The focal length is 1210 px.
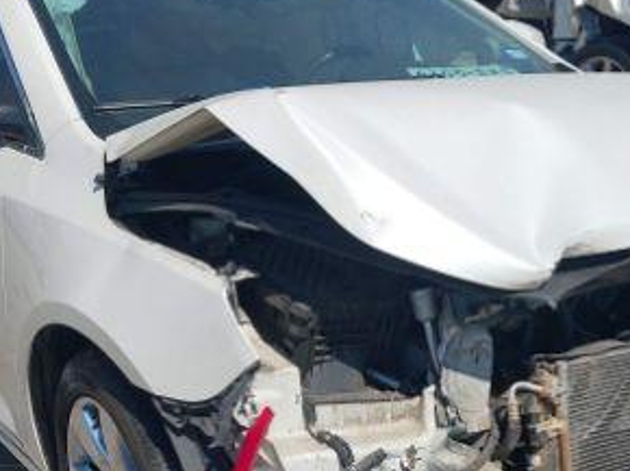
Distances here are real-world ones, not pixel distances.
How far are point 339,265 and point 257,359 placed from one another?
0.42m

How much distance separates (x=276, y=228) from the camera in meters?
2.60

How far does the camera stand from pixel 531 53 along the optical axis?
160 inches

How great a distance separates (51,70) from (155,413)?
1.05 m

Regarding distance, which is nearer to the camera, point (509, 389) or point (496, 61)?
point (509, 389)

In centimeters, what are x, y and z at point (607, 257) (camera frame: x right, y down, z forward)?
(61, 5, 252)

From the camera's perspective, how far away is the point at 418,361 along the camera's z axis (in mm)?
2599

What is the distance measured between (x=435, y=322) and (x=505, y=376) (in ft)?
0.92

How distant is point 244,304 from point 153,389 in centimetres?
27

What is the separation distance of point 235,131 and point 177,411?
23.7 inches

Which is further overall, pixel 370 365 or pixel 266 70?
pixel 266 70

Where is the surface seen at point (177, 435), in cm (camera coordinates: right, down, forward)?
(-30, 43, 260)

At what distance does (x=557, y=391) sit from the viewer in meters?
2.47

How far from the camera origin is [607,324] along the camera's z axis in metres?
2.81

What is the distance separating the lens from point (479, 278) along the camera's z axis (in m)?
2.27

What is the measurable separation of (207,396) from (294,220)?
0.43m

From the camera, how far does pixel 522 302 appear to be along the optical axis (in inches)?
95.0

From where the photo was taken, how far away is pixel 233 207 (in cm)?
270

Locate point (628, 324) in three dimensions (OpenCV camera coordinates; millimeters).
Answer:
(743, 211, 2822)

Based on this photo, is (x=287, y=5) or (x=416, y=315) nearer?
(x=416, y=315)

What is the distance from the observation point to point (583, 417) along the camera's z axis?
99.3 inches
